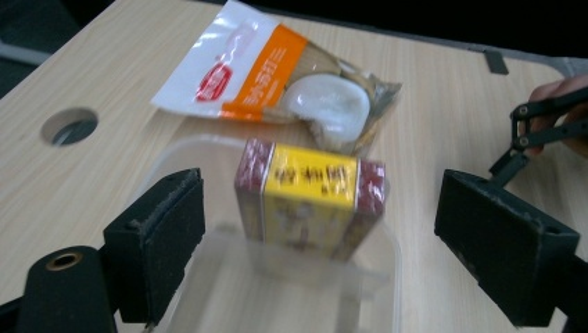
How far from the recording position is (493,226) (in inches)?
2.96

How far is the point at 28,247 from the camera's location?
0.220m

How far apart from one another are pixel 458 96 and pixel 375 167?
277 millimetres

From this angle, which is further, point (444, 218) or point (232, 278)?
point (232, 278)

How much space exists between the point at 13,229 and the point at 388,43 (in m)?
0.428

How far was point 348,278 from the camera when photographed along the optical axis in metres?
0.178

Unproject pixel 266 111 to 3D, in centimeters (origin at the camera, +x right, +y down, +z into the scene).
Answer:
(-2.3, -4.7, 25.6)

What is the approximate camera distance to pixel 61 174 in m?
0.256

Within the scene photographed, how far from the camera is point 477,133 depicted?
31.0cm

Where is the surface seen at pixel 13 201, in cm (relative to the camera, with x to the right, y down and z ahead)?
(-22.5, 2.8, 23.9)

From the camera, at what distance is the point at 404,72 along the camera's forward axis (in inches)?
14.12

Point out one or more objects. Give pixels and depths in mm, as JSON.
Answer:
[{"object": "box", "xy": [309, 199], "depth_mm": 117}, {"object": "tub", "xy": [375, 292], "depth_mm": 192}, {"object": "bag", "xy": [271, 63], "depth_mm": 301}]

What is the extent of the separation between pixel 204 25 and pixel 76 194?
0.259 metres

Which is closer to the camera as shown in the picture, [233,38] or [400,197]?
[400,197]

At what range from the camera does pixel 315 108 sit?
0.281 m

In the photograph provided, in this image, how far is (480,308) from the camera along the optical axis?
0.703ft

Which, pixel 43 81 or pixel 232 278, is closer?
pixel 232 278

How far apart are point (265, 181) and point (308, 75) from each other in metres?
0.207
